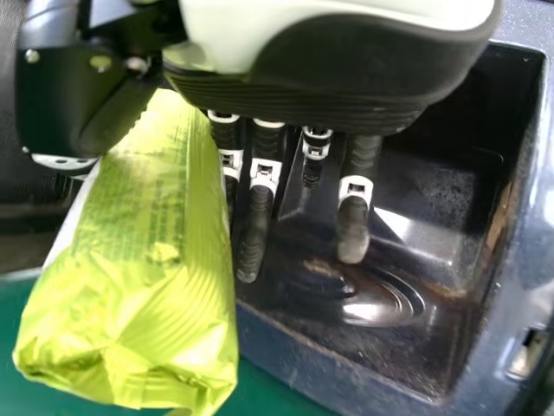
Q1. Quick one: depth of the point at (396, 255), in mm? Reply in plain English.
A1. The camera is separated from the point at (396, 255) by 425 millimeters.

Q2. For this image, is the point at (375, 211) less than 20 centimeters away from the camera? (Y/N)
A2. N

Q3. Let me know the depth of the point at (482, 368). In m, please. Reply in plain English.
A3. Relative to the camera, the point at (482, 368) sits at a depth of 0.140 meters.

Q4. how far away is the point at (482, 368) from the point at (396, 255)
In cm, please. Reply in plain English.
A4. The real-world distance between the point at (396, 255) and the point at (482, 368) is approximately 28.8 centimeters.

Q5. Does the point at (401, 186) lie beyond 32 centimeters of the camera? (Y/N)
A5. Y

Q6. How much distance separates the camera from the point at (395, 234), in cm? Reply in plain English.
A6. Along the camera's viewing axis, the point at (395, 234) is 43.2 centimeters out.

